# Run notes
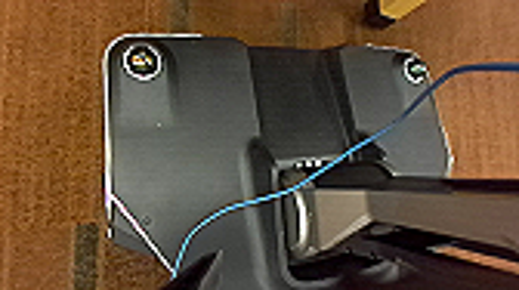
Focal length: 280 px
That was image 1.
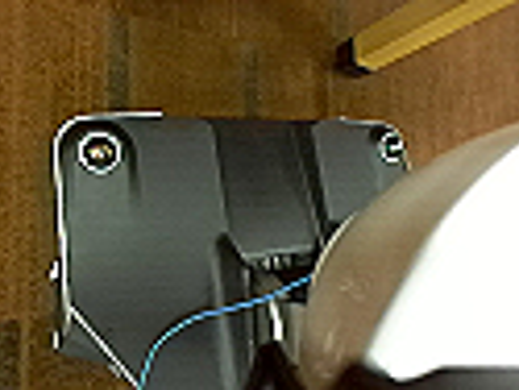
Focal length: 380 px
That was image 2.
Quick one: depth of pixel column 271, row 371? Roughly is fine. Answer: 132 millimeters
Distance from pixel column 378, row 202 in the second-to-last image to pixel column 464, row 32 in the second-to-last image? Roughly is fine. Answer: 1229 millimeters
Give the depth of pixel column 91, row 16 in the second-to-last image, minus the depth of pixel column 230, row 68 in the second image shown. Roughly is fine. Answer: -252 millimeters
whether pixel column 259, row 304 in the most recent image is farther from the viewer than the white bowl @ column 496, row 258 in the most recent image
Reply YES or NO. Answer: YES
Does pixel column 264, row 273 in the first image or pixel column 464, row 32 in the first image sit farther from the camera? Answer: Pixel column 464, row 32 in the first image
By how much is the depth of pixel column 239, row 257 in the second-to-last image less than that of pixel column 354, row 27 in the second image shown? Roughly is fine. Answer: 742 millimeters
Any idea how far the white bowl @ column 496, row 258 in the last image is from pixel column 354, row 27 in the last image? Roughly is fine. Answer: 1166 millimeters
